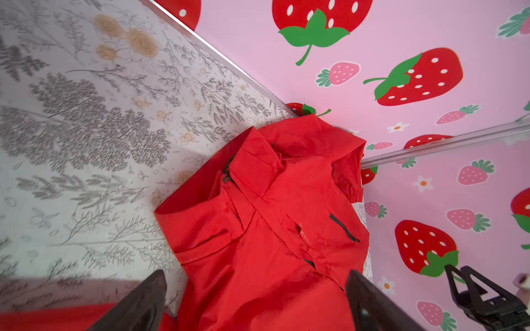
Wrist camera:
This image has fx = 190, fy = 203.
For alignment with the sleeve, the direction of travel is right.
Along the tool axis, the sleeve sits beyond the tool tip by 379 millimetres.
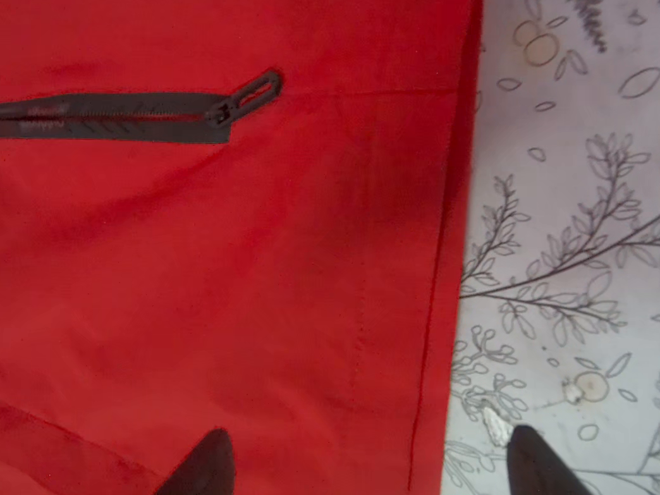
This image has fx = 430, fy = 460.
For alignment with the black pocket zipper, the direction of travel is left.
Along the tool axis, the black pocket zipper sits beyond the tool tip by 91 millimetres.
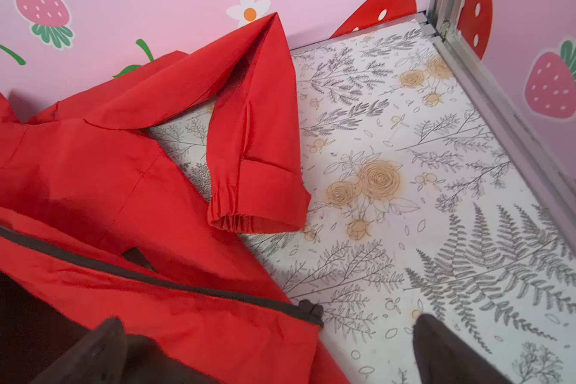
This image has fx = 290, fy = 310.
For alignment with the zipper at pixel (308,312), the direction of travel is right.
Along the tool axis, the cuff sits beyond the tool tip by 154 millimetres.
